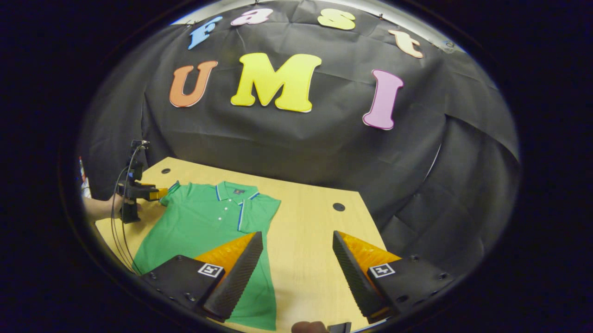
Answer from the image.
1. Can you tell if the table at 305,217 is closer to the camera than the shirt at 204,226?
No.
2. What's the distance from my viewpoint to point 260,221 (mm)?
435 mm.
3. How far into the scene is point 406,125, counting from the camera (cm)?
51.3 cm.
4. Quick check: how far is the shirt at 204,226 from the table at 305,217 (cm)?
34.6 cm.
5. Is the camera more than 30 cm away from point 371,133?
Yes.
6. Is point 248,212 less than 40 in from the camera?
Yes.
